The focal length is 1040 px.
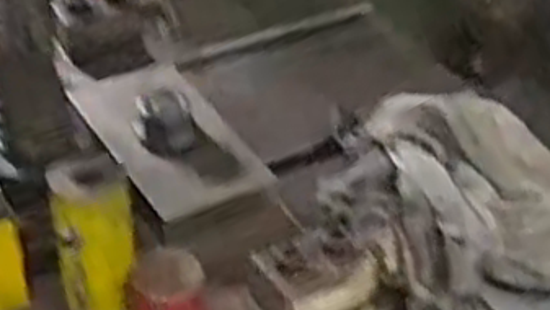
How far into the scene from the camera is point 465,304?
77.8cm

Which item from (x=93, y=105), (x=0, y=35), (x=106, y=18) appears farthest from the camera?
(x=106, y=18)

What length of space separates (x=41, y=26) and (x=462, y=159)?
1.355 feet

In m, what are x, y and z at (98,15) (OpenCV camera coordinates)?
(-0.133, -0.105, 0.796)

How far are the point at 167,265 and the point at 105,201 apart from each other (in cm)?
5.0

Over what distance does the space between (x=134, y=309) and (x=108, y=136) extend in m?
0.151

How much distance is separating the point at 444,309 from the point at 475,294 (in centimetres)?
3.0

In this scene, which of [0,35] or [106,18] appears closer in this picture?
[0,35]

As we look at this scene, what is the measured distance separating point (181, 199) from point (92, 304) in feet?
0.362

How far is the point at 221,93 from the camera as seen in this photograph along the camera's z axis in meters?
1.039

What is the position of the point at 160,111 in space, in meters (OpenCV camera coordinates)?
(-0.074, -0.028, 0.677)

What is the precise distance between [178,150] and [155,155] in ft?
0.049

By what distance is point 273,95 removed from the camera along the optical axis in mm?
1033

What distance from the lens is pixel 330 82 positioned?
1043 millimetres

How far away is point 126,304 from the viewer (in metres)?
0.568

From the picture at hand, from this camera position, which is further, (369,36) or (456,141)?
(369,36)

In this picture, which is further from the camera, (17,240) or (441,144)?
(441,144)

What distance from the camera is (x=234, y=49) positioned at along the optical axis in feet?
3.593

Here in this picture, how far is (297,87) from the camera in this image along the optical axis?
103.9 centimetres

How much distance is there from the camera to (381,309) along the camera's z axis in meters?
0.752

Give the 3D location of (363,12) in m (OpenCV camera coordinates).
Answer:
(0.093, -0.150, 1.111)

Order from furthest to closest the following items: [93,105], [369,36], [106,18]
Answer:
[369,36] > [106,18] > [93,105]

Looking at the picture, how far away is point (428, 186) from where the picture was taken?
0.834m
